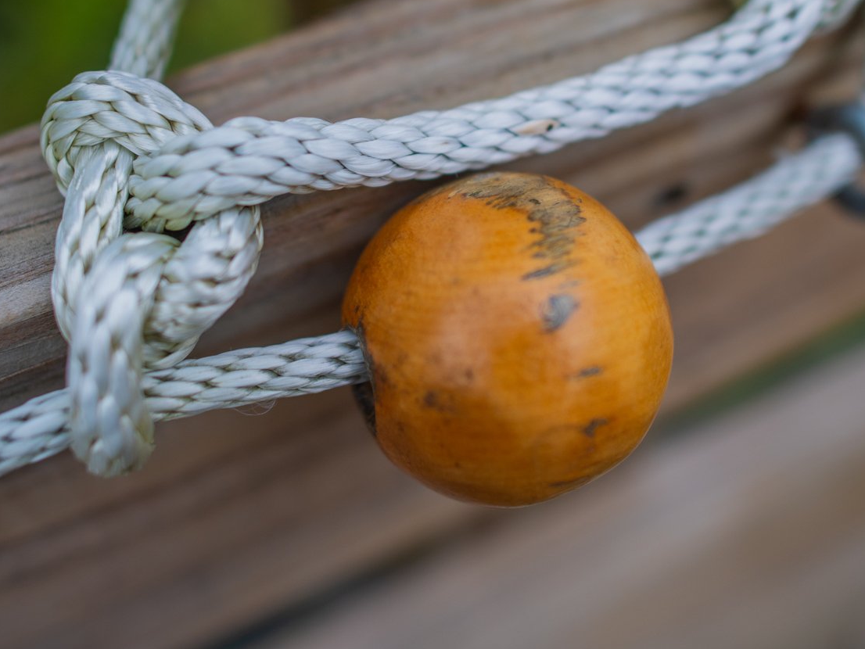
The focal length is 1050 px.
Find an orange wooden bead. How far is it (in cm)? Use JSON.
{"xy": [508, 338], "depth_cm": 10.6}
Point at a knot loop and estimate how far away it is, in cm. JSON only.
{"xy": [131, 260], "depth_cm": 10.8}
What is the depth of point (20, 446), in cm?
11.1
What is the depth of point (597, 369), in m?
0.107
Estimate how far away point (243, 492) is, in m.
0.152
